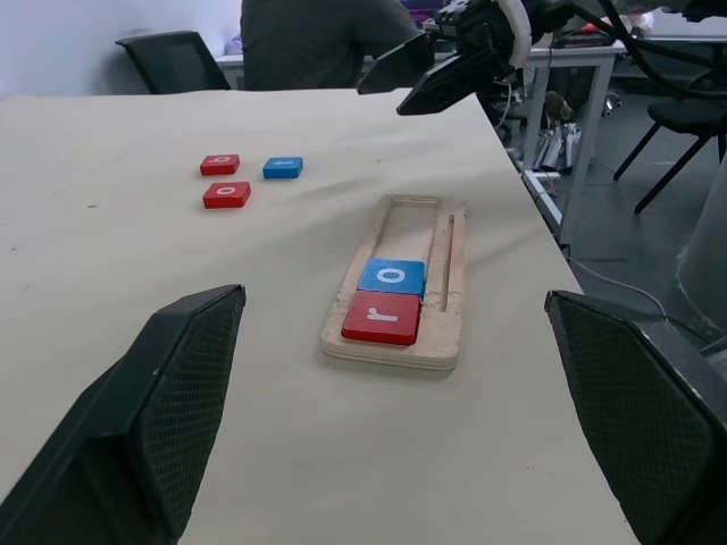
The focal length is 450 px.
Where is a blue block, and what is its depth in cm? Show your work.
Position in the image: (384, 275)
Edges: (364, 272), (423, 279)
Size in the image = √((423 − 364)² + (279 − 272)²) = 59 px
Actual size ≈ 3.0 cm
Distance = focal length × actual size / size in the image = 450 × 3.0 / 59 = 22.9 cm
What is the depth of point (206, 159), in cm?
39.4
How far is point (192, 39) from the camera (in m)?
1.092
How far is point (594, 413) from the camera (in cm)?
8.1
